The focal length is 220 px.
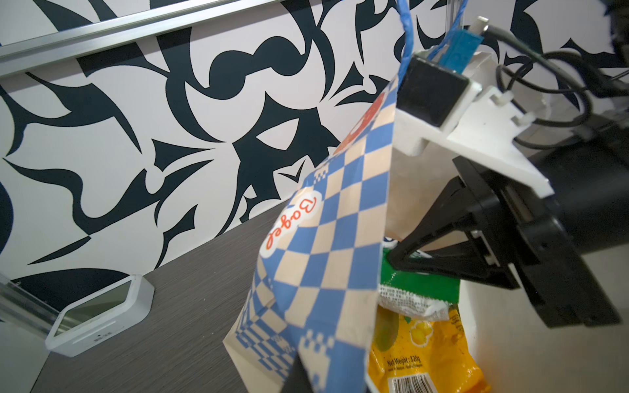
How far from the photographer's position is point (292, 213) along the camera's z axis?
0.369 feet

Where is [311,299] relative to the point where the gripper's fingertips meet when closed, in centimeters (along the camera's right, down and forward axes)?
(-0.3, -1.5, -1.8)

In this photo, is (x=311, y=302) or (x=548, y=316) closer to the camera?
(x=311, y=302)

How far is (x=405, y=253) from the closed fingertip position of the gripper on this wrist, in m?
0.104

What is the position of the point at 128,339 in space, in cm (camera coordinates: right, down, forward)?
(-33.4, 24.3, 37.7)

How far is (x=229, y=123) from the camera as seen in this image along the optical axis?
49.9 centimetres

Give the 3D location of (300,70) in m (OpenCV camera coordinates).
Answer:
(-0.053, -0.266, 0.529)

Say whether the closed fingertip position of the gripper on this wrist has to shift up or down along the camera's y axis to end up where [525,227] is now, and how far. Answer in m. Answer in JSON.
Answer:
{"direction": "up", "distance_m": 0.034}

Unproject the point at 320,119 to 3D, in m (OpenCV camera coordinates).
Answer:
(-0.006, -0.175, 0.597)

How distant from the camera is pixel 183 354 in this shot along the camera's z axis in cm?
33.4

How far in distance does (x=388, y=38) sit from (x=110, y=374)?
868mm

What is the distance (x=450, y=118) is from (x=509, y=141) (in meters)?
0.039

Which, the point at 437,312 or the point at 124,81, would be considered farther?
the point at 124,81

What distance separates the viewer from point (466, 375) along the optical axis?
207 millimetres

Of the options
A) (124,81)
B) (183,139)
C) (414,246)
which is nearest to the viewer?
(414,246)

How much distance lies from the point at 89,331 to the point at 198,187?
0.287 meters

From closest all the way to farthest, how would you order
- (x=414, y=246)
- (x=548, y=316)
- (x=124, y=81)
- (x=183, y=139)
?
(x=548, y=316) < (x=414, y=246) < (x=124, y=81) < (x=183, y=139)

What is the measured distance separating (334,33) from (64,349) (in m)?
0.771

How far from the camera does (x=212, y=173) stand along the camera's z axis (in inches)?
20.45

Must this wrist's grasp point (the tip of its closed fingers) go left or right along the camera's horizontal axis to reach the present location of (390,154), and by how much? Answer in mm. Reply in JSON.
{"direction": "right", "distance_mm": 26}

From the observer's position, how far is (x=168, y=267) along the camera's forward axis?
1.623 ft

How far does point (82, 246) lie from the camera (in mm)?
451

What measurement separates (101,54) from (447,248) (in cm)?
56.7

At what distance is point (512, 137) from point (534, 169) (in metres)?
0.023

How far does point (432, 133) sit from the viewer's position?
120mm

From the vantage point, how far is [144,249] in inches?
19.91

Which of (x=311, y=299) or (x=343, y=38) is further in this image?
(x=343, y=38)
